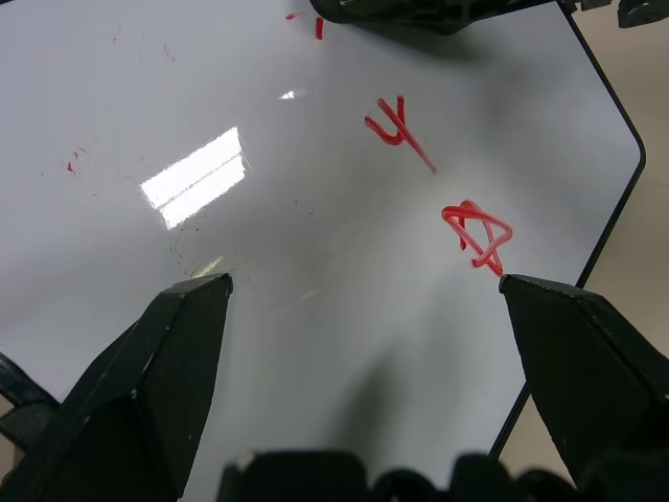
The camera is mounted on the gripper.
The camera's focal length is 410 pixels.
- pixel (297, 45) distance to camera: 14.2 cm.
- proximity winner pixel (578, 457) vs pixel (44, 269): Pixel (578, 457).
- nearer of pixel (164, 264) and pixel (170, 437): Pixel (170, 437).
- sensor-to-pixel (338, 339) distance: 12.8 cm.
